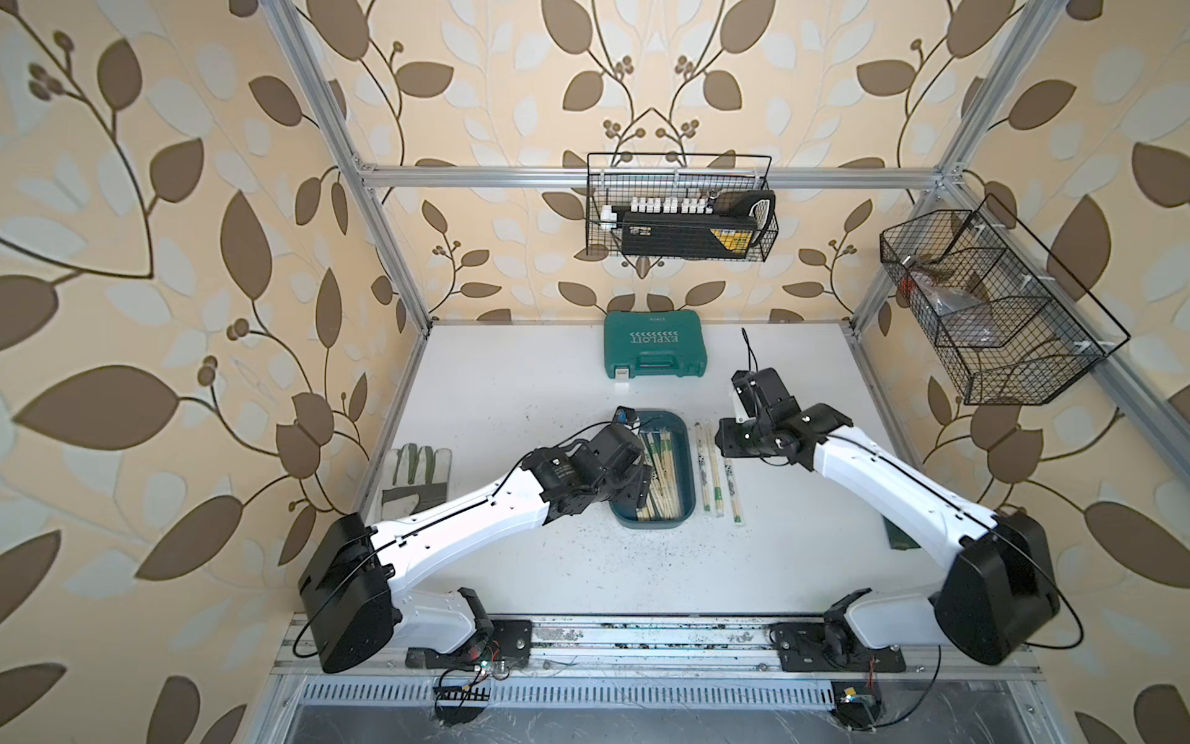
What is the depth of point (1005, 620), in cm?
41.6
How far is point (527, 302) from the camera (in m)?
1.213
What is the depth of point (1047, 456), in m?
0.732
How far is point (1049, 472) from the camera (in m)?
0.733
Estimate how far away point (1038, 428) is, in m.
0.743
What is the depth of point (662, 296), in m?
1.201
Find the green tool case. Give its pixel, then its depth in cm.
(638, 343), 111.7 cm
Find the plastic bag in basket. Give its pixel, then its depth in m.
(964, 317), 0.712 m
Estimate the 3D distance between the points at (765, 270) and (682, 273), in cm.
20.9
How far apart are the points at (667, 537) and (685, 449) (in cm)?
17.4
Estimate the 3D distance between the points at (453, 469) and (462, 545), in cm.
53.7
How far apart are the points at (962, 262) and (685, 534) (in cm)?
73.2
